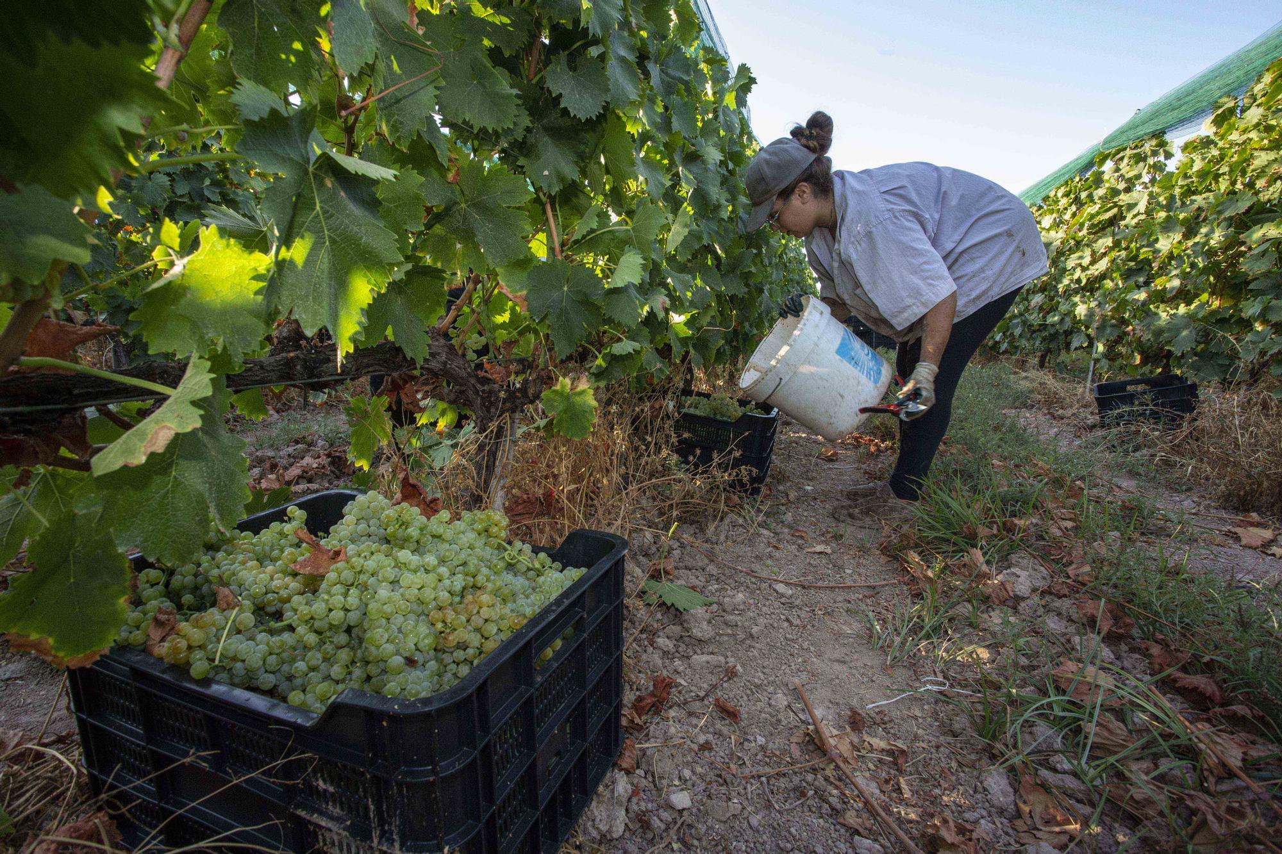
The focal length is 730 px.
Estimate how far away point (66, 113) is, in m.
0.630
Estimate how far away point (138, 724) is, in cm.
101.8
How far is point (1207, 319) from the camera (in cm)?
321.5
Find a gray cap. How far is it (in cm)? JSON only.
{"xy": [773, 177], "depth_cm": 223.4}
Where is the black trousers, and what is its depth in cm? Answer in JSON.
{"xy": [946, 386], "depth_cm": 232.3}
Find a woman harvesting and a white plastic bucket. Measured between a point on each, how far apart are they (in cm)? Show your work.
Woman harvesting: at (900, 271), depth ~ 206.3 cm
White plastic bucket: at (816, 372), depth ~ 215.6 cm
Gap in the image plane ~ 35.1 cm
Depth gap = 215.6 - 206.3 = 9.3 cm
Total distance = sqrt(gap in the image plane**2 + depth gap**2) = sqrt(35.1**2 + 9.3**2) = 36.3 cm
